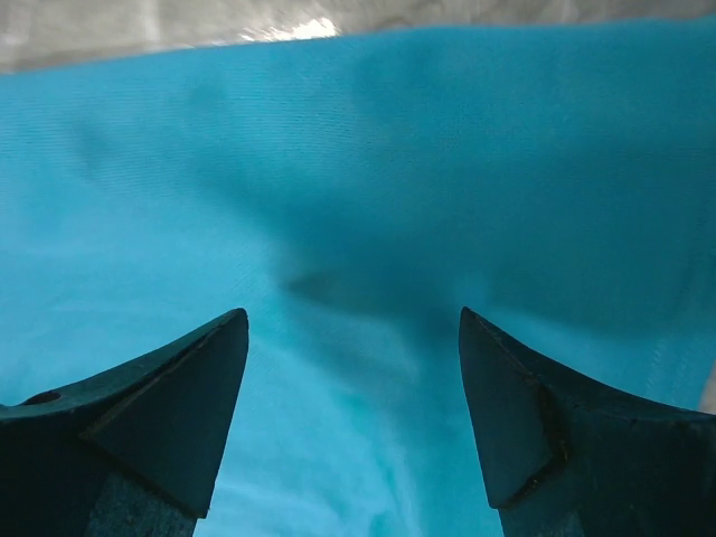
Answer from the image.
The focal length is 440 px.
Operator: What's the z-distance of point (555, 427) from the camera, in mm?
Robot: 71 millimetres
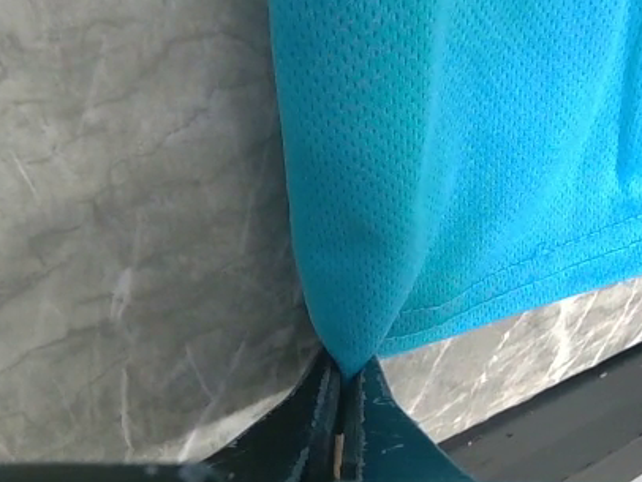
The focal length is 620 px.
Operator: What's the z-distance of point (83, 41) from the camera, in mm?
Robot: 91 millimetres
